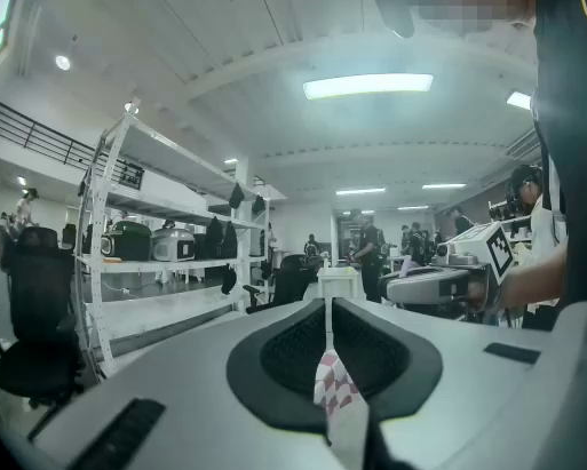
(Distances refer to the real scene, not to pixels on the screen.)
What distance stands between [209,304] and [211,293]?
1.537ft

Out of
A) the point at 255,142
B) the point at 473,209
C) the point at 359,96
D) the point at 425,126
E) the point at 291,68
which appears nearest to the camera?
the point at 291,68

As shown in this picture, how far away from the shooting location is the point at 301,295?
6.506 ft

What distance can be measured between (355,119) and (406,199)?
372.4 cm

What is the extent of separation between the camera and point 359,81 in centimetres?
115.4

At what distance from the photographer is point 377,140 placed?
254.6 cm

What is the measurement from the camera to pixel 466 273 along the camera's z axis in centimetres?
14.8

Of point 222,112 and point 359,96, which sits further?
point 222,112

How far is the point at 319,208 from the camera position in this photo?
5.303m

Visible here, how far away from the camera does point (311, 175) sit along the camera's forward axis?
13.535 ft

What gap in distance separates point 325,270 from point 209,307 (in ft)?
6.082

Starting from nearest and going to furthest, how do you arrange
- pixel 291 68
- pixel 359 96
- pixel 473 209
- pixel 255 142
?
pixel 291 68, pixel 359 96, pixel 255 142, pixel 473 209

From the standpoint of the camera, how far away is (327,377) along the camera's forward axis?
604 mm

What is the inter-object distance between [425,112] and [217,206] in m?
5.588

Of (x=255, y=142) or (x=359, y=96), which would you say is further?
(x=255, y=142)

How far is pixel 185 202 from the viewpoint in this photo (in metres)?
4.289

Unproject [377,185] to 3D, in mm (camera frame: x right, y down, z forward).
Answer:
(2408, -1423, 4492)

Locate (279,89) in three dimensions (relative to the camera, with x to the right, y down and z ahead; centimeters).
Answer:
(-23.3, -178.3, 173.2)

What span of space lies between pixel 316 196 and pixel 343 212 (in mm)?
1109

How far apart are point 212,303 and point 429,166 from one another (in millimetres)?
4701

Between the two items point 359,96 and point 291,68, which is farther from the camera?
point 359,96

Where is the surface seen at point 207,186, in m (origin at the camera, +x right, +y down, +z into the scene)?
(-1.130, -0.602, 2.132)

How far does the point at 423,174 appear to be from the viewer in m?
3.437
